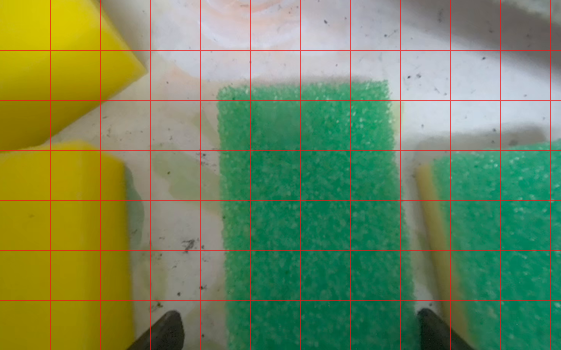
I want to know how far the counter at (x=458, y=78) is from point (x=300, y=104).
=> 87 mm
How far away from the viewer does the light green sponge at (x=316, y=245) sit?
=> 87 mm
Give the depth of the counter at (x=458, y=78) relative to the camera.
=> 123 mm
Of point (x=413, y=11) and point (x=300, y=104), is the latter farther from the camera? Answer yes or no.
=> No
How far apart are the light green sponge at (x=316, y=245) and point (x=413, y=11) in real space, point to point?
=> 127 mm
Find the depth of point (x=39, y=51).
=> 99 mm
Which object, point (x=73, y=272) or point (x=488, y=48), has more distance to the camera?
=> Point (x=488, y=48)
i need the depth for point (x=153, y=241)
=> 114 mm
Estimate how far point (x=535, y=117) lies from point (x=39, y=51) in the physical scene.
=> 212 mm
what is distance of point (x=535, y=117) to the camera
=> 118 mm
